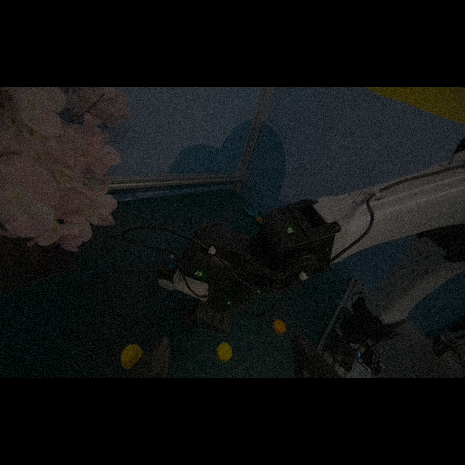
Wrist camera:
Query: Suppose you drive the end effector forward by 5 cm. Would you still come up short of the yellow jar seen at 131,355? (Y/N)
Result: Y
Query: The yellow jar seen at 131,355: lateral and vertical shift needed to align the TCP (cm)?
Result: left: 16.8 cm / down: 19.3 cm
